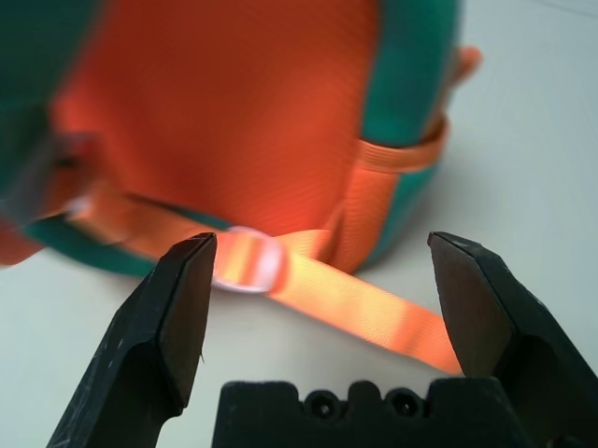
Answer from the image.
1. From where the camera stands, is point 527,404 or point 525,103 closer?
Point 527,404
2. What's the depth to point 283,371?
21.7 cm
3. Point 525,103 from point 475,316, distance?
29.8 cm
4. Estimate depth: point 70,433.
6.0 cm
